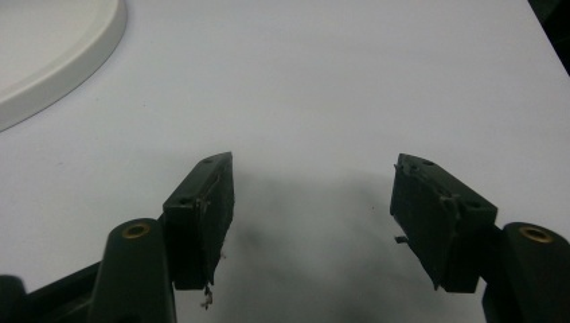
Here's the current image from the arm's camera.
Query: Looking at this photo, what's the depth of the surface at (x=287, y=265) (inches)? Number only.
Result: 5.0
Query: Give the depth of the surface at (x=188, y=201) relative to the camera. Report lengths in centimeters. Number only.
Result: 7.0
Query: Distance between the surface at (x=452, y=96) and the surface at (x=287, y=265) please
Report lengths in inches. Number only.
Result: 5.8
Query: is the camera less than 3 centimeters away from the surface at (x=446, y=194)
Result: No
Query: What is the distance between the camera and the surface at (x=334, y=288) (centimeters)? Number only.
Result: 12.2
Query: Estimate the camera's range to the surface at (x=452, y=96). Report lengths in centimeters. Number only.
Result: 18.3
